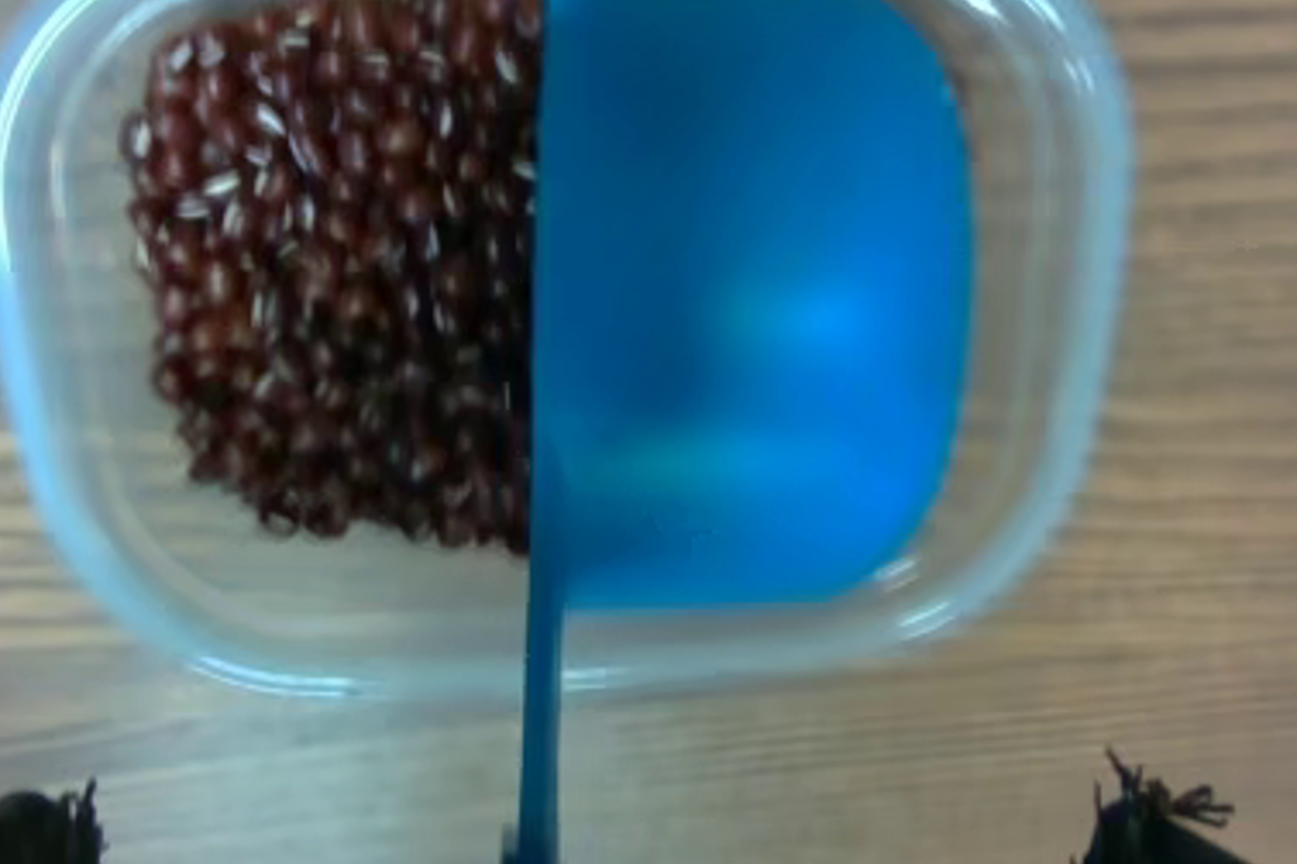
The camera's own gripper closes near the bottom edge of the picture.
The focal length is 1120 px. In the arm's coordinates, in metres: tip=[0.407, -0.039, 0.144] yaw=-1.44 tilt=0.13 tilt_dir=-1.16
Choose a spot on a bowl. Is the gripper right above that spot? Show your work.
Bowl: pixel (356, 617)
Going straight down, the gripper lands at: (525, 431)
Error right in the image ~ -0.037 m
Error up in the image ~ -0.065 m
Image right, in the arm's axes = (cos(yaw), sin(yaw)) = (cos(-1.44), sin(-1.44)) = (0.130, -0.991)
Image up, in the arm's axes = (-sin(yaw), cos(yaw)) = (0.991, 0.130)
Move = error right * image right + error up * image up = -0.037 * (0.130, -0.991) + (-0.065) * (0.991, 0.130) = (-0.069, 0.028) m
New position = tip + move = (0.407, -0.039) + (-0.069, 0.028) = (0.338, -0.011) m
Length of the move = sqrt((-0.069)**2 + 0.028**2) = 0.074 m
Lined up (within 0.02 m)? 0.074 >= 0.02, so no
